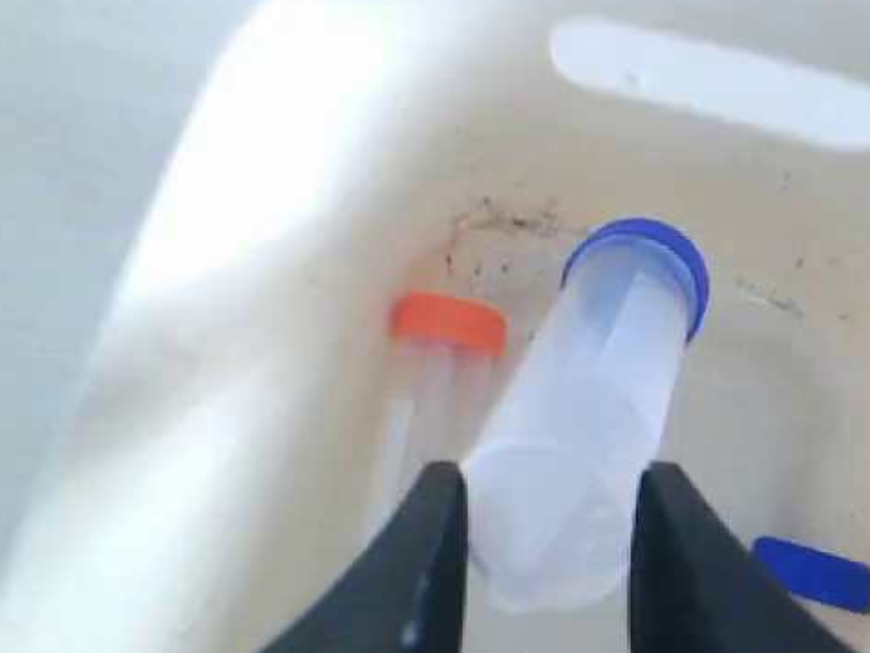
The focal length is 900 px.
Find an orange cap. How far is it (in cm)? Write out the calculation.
Position in the image: (461, 322)
Edge pixels: (393, 311), (504, 332)
Size in pixels = √((504 − 393)² + (332 − 311)²) = 113 px
True size ≈ 3.4 cm
Distance = focal length × true size / size in pixels = 900 × 3.4 / 113 = 27.1 cm
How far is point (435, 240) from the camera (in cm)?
27.2
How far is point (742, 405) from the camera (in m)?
0.28
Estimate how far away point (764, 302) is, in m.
0.28
